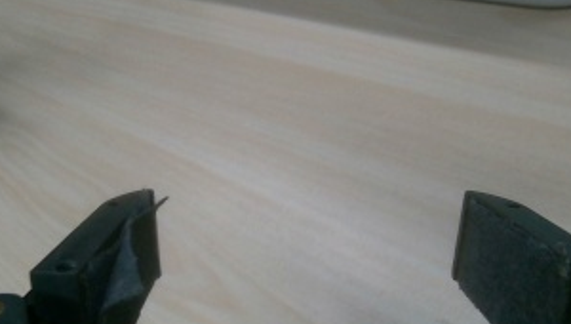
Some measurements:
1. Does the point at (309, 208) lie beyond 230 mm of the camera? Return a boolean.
False
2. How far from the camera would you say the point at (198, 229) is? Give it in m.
Approximately 0.186 m.
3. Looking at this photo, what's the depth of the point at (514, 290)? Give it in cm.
Approximately 8.0 cm.
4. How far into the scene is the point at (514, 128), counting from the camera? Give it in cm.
Approximately 17.8 cm.
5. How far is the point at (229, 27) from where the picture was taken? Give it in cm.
Approximately 27.3 cm.
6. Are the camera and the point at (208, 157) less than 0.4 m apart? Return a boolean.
True
